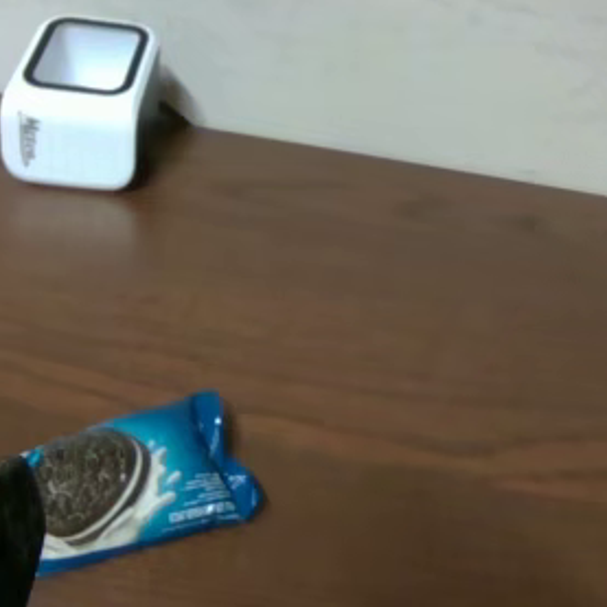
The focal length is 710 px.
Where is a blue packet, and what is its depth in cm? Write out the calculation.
Location: (143, 483)
Edge pixels: (118, 420), (151, 542)
Size in the image = sqrt((151 - 118)^2 + (542 - 420)^2) = 126 px
Real size: about 4.6 cm
Depth = focal length * real size / size in the image = 710 * 4.6 / 126 = 25.9 cm
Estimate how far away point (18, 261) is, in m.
0.408
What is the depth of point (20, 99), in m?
0.457
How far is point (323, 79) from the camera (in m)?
0.585
